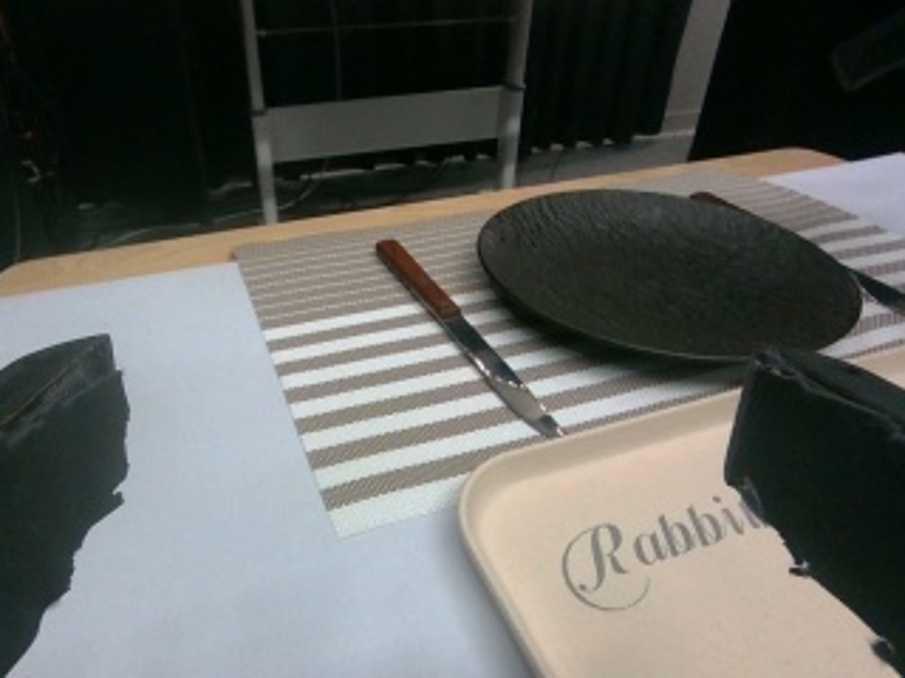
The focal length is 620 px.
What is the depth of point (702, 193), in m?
0.501
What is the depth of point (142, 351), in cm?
33.3
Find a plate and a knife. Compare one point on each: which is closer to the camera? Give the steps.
Plate: at (660, 266), depth ≈ 38.3 cm
Knife: at (468, 337), depth ≈ 33.1 cm
Compare the depths: 33.1 < 38.3
Closer to the camera: knife
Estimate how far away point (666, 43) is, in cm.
234.9
